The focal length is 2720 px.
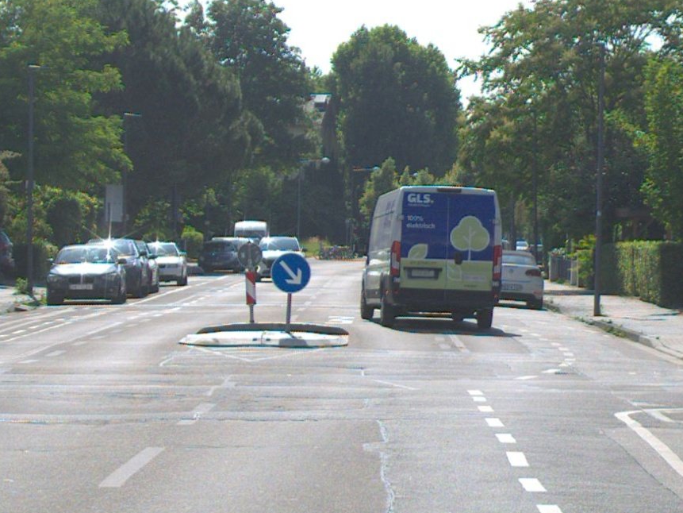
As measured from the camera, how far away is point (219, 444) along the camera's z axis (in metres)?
19.5

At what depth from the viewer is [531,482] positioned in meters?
16.9

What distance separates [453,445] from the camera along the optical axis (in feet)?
64.5

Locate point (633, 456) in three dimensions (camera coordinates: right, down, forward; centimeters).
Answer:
(206, 140, 1911)

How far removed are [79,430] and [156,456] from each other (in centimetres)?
286

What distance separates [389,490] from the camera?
16.1 metres

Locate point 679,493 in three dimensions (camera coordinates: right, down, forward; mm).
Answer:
(2060, 1433, 16518)

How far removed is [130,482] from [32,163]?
208ft

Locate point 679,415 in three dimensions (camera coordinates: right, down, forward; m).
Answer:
(3.03, 1.42, 24.28)

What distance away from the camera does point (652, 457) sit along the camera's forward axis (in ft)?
63.7

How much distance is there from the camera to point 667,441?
20.9 metres

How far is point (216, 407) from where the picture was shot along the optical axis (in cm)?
2406

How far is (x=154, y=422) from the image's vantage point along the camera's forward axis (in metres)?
22.1

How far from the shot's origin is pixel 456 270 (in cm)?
4806
